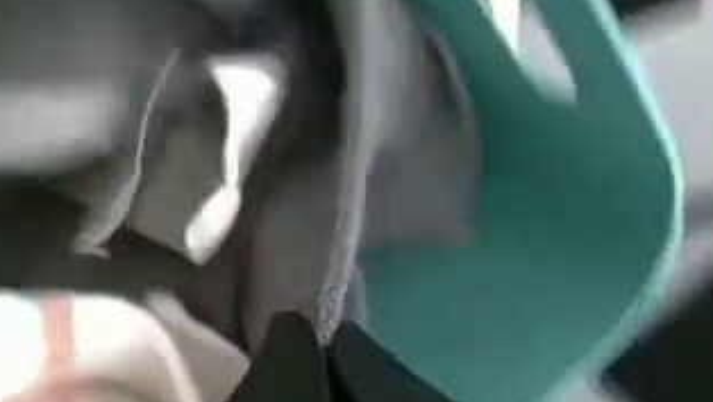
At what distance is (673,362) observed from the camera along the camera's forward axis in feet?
5.185

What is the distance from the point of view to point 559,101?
21.4 centimetres

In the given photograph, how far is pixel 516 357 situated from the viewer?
228 mm

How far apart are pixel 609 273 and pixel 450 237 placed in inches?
1.91

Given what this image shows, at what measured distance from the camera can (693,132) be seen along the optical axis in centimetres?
161.2

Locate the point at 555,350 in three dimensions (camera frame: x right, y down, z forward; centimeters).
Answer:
(5.8, 4.4, 22.5)

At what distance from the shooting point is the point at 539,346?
22.7 centimetres

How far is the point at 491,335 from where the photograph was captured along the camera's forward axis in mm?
233

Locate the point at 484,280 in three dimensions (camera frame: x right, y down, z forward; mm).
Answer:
(40, 25, 242)

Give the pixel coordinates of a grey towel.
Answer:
(305, 244)

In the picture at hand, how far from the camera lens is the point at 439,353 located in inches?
9.19

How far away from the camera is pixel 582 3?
0.183 metres

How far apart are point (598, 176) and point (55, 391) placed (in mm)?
160

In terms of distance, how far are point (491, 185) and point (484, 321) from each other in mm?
44

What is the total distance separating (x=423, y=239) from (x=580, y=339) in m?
0.056
